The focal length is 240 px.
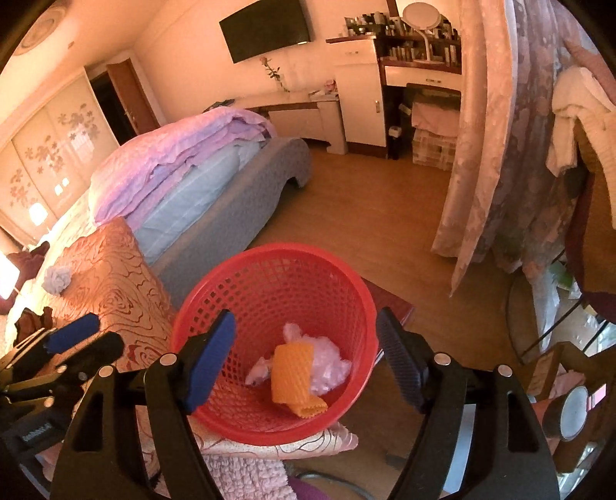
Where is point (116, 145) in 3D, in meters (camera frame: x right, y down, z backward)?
(-2.861, -1.628, -2.429)

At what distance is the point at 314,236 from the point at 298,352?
2.633 feet

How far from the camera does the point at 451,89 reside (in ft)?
2.493

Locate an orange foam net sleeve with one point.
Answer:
(291, 375)

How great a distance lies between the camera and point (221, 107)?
916 mm

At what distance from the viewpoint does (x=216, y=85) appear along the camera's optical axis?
2.087m

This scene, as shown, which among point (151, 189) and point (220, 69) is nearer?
point (151, 189)

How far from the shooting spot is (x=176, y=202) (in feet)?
2.618

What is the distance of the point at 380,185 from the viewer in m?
1.182

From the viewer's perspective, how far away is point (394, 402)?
548 mm

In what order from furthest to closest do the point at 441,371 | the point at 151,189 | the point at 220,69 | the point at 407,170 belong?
the point at 220,69, the point at 407,170, the point at 151,189, the point at 441,371

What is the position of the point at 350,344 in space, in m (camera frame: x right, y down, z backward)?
(0.048, 0.098, -0.241)

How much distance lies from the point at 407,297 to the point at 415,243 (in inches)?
9.95

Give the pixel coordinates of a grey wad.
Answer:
(58, 280)

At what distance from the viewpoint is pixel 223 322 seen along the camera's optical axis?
0.098 m

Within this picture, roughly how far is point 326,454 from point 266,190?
1.013 metres

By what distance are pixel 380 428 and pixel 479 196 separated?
0.660 metres

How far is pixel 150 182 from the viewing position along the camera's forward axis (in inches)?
28.39

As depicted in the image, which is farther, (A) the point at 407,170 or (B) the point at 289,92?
(B) the point at 289,92

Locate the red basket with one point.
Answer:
(270, 269)
